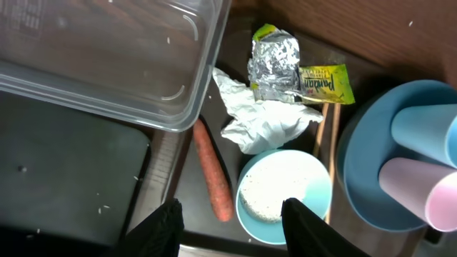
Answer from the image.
Prompt: How far off are the gripper fingertips from the pink cup @ column 419, row 183, in inches? Roughly is fine. Return JSON.
Response: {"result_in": 11}

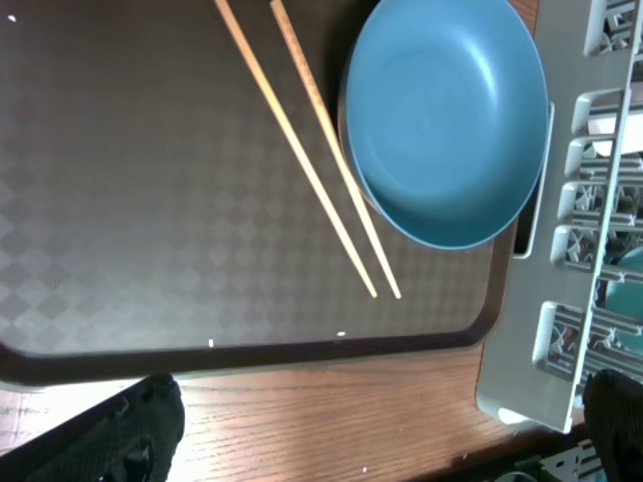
Prompt: How far off are the gripper fingertips from the brown tray @ column 145, row 245, in inches? Roughly is fine. Return JSON.
Response: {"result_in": 9}

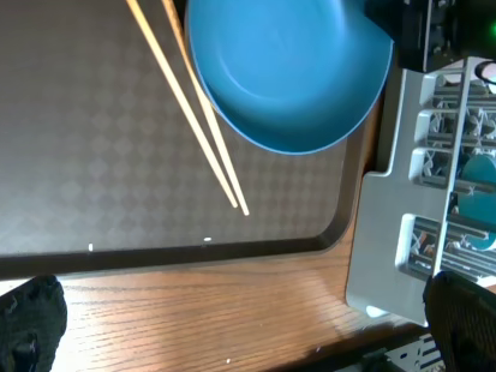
Prompt: How far off are the gripper fingertips from the chopstick @ column 175, row 30, in inches? Roughly is fine. Return JSON.
Response: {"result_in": 10}

